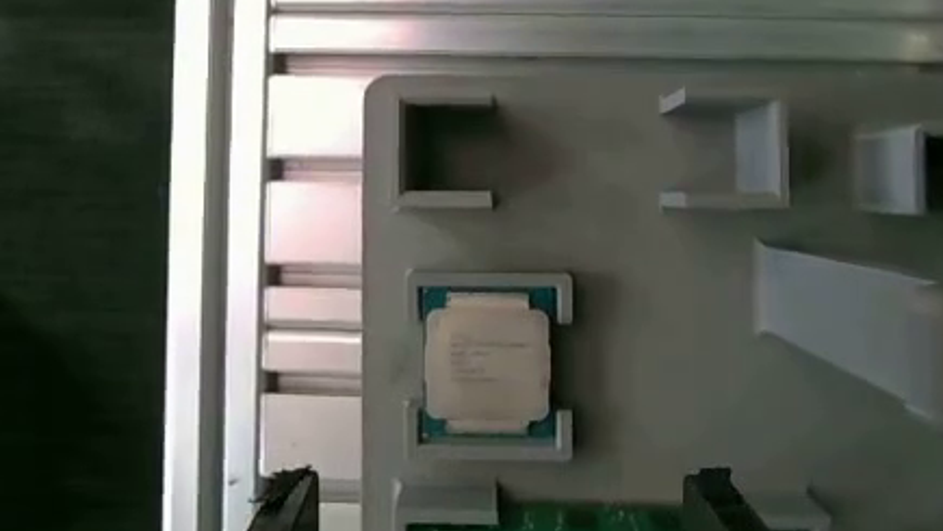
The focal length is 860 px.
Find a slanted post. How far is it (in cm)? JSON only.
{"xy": [907, 330], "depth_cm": 18.3}
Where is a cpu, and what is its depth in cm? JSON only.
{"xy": [484, 363], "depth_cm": 29.6}
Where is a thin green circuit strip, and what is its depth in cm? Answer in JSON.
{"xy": [603, 521], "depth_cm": 29.6}
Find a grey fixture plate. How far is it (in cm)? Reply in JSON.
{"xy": [625, 280], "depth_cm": 31.0}
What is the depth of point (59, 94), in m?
1.197
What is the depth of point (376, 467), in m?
0.312
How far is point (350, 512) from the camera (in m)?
0.318
